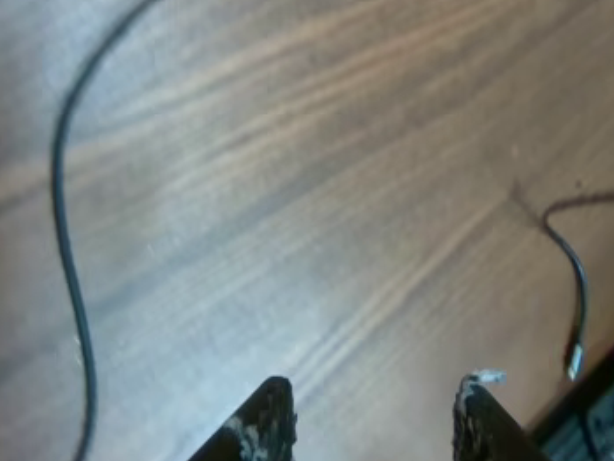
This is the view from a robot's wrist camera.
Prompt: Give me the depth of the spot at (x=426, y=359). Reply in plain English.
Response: 38.8 centimeters, roughly.

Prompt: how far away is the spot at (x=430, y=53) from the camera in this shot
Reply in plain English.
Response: The depth is 33.3 centimeters.

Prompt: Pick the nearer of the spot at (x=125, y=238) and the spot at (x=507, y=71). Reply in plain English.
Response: The spot at (x=125, y=238) is closer.

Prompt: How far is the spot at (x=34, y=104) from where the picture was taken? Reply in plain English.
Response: Its depth is about 25.8 centimeters.

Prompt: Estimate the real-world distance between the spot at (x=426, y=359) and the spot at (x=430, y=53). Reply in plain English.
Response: Close to 20.3 centimeters.

